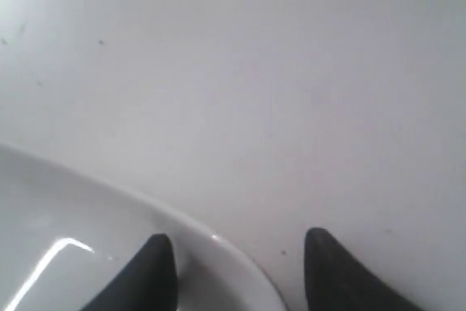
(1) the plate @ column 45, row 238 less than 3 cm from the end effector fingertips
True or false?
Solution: false
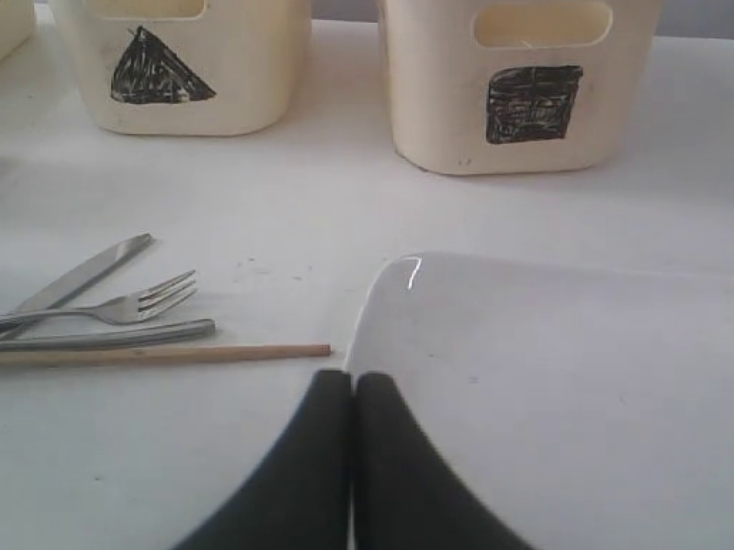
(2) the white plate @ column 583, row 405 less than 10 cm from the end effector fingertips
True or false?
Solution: false
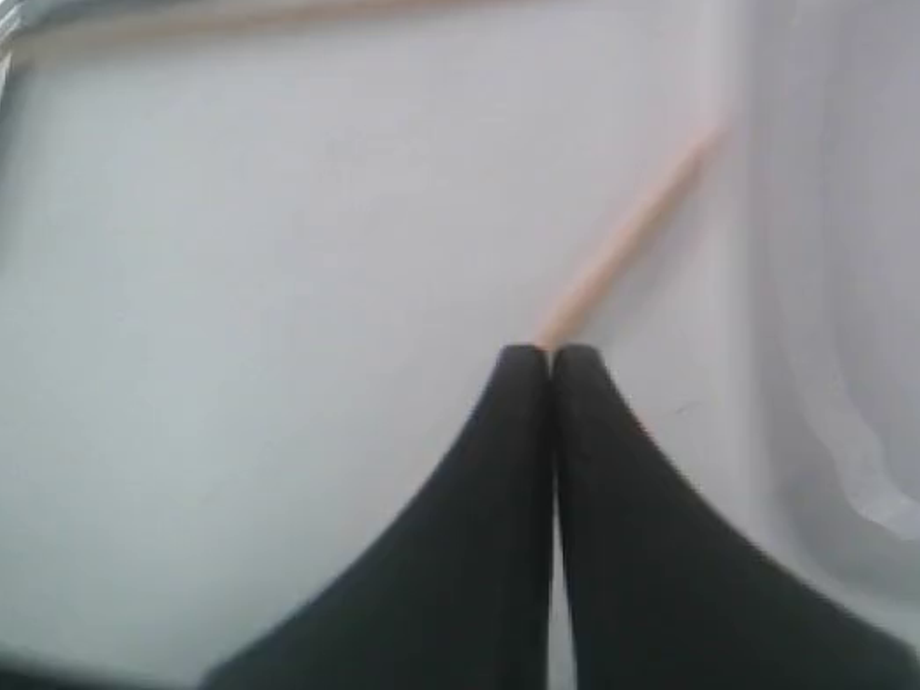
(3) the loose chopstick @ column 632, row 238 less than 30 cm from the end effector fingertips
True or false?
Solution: true
